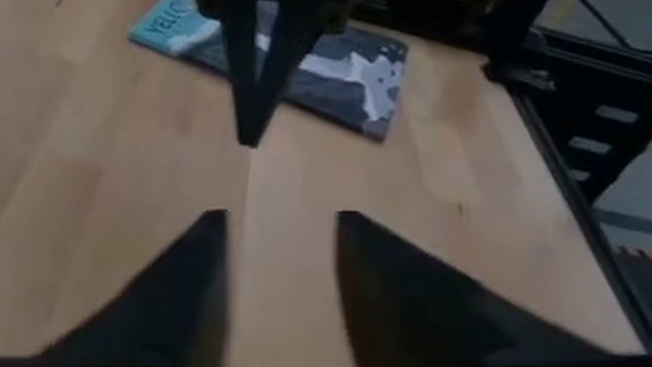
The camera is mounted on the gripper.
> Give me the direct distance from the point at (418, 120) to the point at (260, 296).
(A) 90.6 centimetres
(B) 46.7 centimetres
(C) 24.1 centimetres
C
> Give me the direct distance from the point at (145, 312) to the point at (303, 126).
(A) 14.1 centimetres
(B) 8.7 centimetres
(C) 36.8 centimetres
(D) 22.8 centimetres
C
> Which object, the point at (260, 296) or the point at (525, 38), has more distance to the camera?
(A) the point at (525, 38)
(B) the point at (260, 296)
A
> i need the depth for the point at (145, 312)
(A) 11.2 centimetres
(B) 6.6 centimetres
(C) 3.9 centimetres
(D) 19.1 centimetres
B
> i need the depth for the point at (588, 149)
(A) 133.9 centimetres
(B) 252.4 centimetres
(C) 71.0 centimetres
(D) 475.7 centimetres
C
